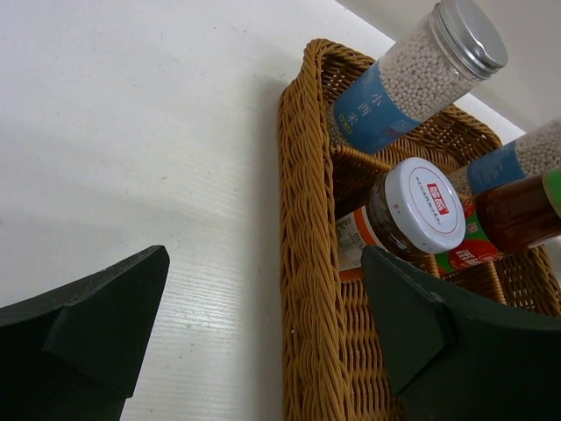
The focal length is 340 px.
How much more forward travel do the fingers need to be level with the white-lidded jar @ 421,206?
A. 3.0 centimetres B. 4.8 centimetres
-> B
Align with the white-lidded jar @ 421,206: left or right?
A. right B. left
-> A
